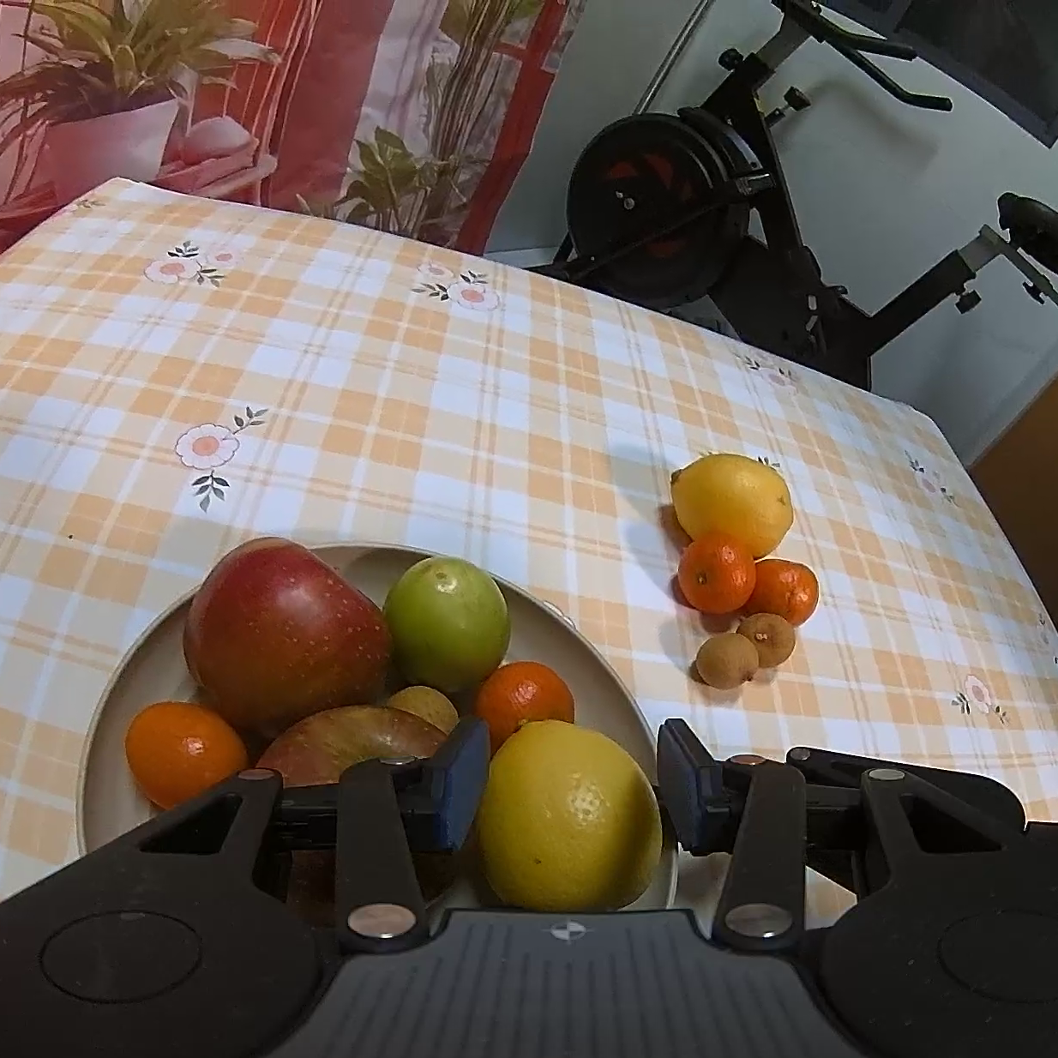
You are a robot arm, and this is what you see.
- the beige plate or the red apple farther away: The beige plate
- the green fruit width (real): 45 mm
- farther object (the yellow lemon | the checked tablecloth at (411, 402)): The checked tablecloth
